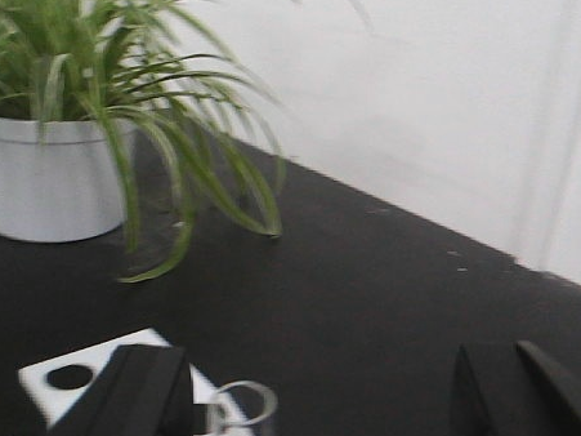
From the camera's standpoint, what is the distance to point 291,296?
1.969ft

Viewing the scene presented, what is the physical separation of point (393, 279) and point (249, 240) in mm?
165

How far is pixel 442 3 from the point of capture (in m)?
0.735

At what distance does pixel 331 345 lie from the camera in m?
0.530

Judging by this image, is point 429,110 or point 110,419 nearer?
point 110,419

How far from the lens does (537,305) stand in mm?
629

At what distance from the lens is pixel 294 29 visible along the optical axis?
921 mm

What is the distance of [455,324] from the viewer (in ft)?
1.898

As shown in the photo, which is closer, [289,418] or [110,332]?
[289,418]

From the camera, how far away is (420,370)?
1.662 ft

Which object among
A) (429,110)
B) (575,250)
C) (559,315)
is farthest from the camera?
(429,110)

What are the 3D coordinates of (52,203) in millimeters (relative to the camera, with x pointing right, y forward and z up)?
(-229, 630, 14)

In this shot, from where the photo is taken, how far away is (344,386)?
0.481 metres

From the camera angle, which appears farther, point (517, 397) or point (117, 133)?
point (117, 133)

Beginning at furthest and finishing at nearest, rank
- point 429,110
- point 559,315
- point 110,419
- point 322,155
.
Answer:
point 322,155 > point 429,110 > point 559,315 > point 110,419

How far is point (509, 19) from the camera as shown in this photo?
679 mm

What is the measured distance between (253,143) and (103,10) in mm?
478

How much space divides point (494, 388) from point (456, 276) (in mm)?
593

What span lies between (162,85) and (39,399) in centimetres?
41.5

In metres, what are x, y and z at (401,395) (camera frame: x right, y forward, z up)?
(0.084, 0.477, -0.134)

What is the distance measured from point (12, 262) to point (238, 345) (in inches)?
9.47

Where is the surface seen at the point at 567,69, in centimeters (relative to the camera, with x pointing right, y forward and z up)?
(28.3, 64.2, 15.2)

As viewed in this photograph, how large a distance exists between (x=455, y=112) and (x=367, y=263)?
0.221 metres
